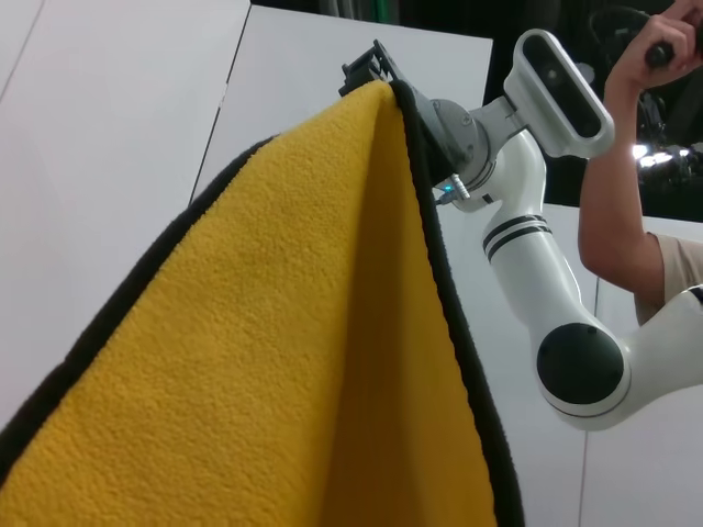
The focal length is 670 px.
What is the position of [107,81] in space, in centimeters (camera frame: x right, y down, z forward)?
(-25.4, -19.9, 72.4)

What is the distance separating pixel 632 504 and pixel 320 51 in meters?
1.064

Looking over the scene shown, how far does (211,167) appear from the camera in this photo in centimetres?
97.8

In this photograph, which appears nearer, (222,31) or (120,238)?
(120,238)

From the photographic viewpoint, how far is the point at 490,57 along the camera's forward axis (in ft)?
3.394

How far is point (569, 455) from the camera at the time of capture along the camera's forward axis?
1403 millimetres

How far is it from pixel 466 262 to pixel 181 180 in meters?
0.846

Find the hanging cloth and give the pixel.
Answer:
(287,363)

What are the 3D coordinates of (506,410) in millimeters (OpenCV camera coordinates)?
(351, 311, 1453)

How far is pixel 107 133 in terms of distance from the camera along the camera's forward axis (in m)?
0.737

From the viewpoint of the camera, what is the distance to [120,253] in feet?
2.596

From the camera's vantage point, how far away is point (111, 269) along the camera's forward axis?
0.779m

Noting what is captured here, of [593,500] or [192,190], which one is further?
[593,500]

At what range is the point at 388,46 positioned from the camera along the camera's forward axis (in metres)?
1.046

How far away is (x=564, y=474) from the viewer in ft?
4.548

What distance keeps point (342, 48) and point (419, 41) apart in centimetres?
12.0

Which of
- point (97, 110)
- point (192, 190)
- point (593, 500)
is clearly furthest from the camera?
point (593, 500)

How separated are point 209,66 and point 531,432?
98.6cm
